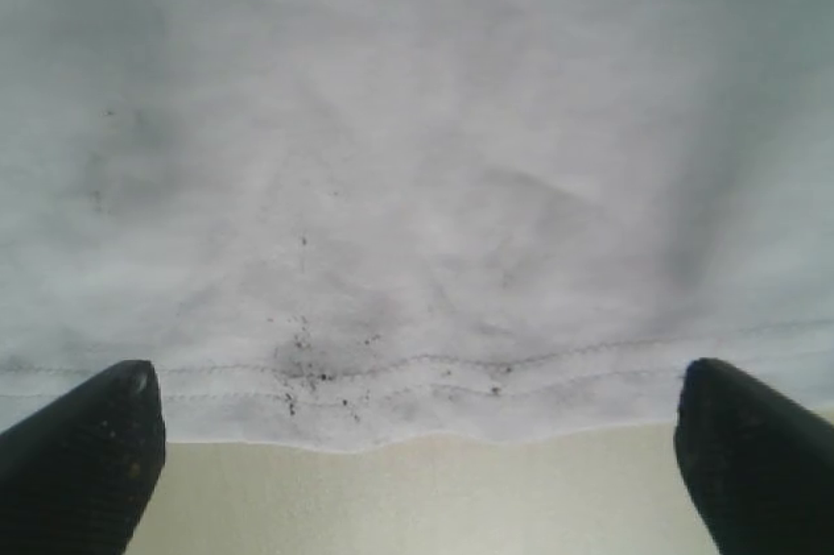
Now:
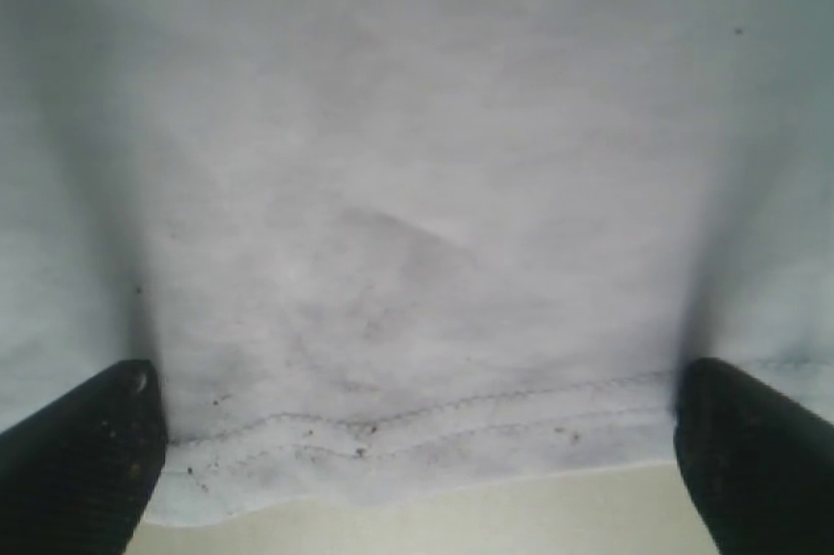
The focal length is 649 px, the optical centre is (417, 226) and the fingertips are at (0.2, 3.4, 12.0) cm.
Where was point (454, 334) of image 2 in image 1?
[582, 285]
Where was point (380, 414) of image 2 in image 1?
[514, 357]
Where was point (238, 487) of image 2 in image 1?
[385, 418]
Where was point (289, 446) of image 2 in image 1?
[428, 385]
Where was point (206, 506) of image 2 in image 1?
[357, 435]
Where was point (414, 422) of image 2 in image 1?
[545, 365]
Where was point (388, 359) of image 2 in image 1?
[522, 307]
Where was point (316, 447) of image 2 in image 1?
[453, 386]
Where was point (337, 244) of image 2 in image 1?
[476, 201]
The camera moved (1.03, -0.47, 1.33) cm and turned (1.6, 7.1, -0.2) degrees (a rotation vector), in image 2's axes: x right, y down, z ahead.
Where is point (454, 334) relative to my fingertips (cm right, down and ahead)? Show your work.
In image 1: (582, 285)
Lens distortion: small
Corrected for the turn = (582, 285) rotated by (-1.6, -7.1, 0.2) degrees = (499, 302)
Shift in x = 499 - 454 = 45 px
Pixels from centre = 499 - 417 = 82 px
Depth = (focal length * move right - pixels from centre * move ahead) / shift = (649 * 1.03 - 82 * 1.33) / 45 = (668.47 - 109.06) / 45 = 559.41 / 45 = 12.4 cm
Right of the camera = (x - centre x) * depth / focal length = (454 - 417) * 12.4 / 649 = 0.7 cm
Down from the camera = (y - centre y) * depth / focal length = (334 - 226) * 12.4 / 649 = 2.1 cm
From the fingertips = (right, down, depth) - fingertips = (0.7, 2.1, 12.4) - (0.2, 3.4, 12.0) = (0.5, -1.3, 0.4) cm
Between the fingers? maybe
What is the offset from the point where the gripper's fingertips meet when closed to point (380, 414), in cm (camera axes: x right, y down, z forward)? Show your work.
In image 1: (514, 357)
Lens distortion: small
Corrected for the turn = (514, 357) rotated by (-1.6, -7.1, 0.2) degrees = (433, 375)
Shift in x = 433 - 380 = 53 px
Pixels from centre = 433 - 417 = 16 px
Depth = (focal length * move right - pixels from centre * move ahead) / shift = (649 * 1.03 - 16 * 1.33) / 53 = (668.47 - 21.28) / 53 = 647.19 / 53 = 12.2 cm
Right of the camera = (x - centre x) * depth / focal length = (380 - 417) * 12.2 / 649 = -0.7 cm
Down from the camera = (y - centre y) * depth / focal length = (414 - 226) * 12.2 / 649 = 3.5 cm
From the fingertips = (right, down, depth) - fingertips = (-0.7, 3.5, 12.2) - (0.2, 3.4, 12.0) = (-0.9, 0.1, 0.2) cm
Between the fingers? yes
